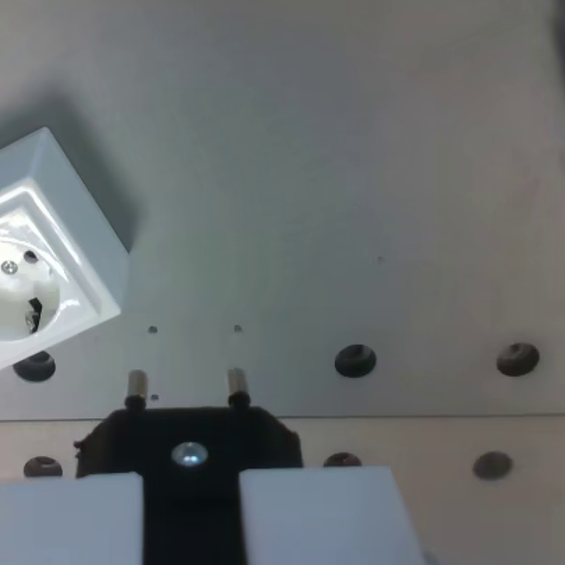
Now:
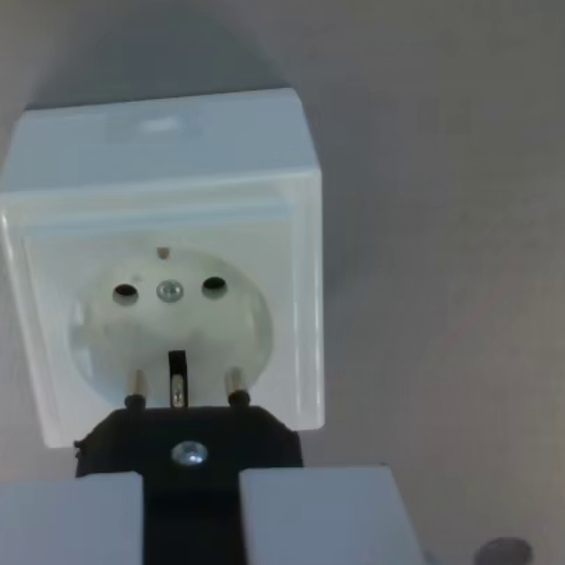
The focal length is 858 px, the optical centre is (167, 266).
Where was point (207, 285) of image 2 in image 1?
[28, 258]
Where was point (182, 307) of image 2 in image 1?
[22, 276]
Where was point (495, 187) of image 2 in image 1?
[195, 135]
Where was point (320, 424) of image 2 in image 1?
[116, 313]
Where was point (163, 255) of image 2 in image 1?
out of view
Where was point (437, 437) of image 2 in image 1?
[259, 298]
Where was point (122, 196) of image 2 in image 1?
out of view
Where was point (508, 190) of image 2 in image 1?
[204, 134]
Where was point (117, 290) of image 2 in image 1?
out of view
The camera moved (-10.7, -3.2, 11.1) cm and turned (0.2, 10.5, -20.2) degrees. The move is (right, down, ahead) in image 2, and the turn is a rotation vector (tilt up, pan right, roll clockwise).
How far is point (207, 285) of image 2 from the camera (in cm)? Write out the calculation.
Match in image 1: (28, 258)
Lens distortion: small
Without the rotation = (28, 258) rotated by (-0.2, -10.5, 20.2) degrees = (-125, 183)
Shift in x = -125 - 207 = -332 px
Pixels from centre = -125 - 167 = -292 px
Depth = (focal length * move right - pixels from centre * move ahead) / shift = (858 * (-10.7) - (-292) * 11.1) / (-332) = (-9180.6 - (-3241.2)) / (-332) = -5939.4 / (-332) = 17.9 cm
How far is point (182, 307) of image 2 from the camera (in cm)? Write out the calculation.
Match in image 1: (22, 276)
Lens distortion: small
Without the rotation = (22, 276) rotated by (-0.2, -10.5, 20.2) degrees = (-138, 198)
Shift in x = -138 - 182 = -320 px
Pixels from centre = -138 - 167 = -305 px
Depth = (focal length * move right - pixels from centre * move ahead) / shift = (858 * (-10.7) - (-305) * 11.1) / (-320) = (-9180.6 - (-3385.5)) / (-320) = -5795.1 / (-320) = 18.1 cm
